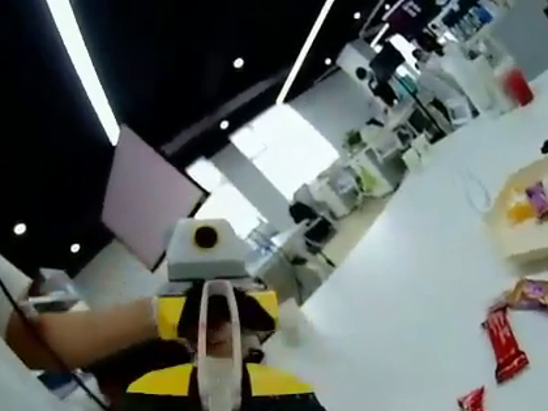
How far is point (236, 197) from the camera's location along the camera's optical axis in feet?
16.278

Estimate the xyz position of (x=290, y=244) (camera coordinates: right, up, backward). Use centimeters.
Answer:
(13.9, -32.4, -229.8)

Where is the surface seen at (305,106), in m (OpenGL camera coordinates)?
(0.735, 2.105, -5.618)

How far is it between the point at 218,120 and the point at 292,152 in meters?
1.654

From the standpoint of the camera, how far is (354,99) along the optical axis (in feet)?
18.841

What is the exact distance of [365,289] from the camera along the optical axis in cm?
55.9

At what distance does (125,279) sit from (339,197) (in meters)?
3.729

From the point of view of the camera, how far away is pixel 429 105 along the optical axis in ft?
11.296

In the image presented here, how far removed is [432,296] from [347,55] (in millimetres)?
6252

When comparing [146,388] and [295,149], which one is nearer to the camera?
[146,388]

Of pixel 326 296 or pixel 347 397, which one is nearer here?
pixel 347 397

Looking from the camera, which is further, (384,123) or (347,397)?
(384,123)

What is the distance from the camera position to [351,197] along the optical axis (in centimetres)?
445.2

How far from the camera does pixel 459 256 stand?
1.244 ft

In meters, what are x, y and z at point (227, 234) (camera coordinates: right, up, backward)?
(-0.045, -0.028, -0.264)

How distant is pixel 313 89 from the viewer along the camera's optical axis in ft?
18.761

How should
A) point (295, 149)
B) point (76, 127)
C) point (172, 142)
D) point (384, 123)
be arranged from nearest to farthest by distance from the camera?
point (76, 127) < point (384, 123) < point (172, 142) < point (295, 149)

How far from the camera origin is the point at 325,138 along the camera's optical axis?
5.496 metres

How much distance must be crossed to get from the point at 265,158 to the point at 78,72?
4.032 metres

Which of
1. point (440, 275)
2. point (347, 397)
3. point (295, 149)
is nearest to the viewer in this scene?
point (347, 397)

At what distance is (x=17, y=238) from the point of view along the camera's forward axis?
232.4cm

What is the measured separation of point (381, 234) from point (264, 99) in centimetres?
513.1

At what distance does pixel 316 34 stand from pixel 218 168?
122.04 inches
